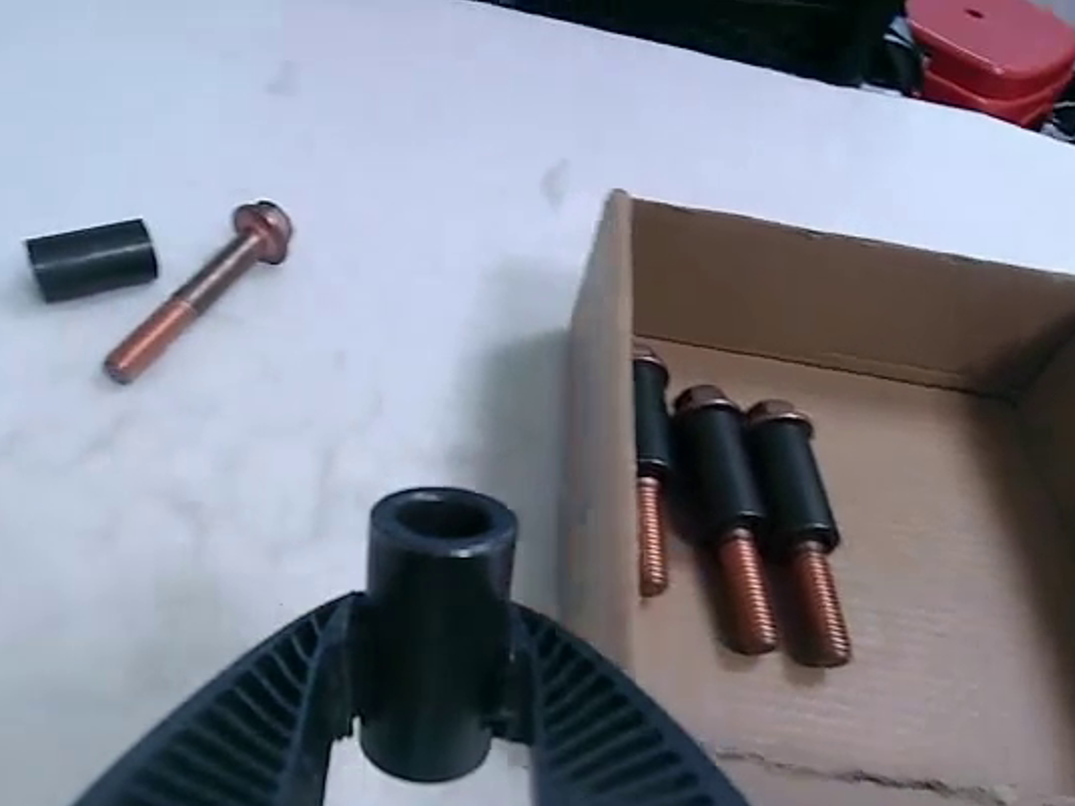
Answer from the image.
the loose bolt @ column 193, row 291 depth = 270 mm
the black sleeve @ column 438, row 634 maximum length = 43 mm
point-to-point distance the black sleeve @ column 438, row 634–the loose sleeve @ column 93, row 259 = 206 mm
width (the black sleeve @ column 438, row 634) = 20 mm
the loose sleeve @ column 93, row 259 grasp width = 19 mm
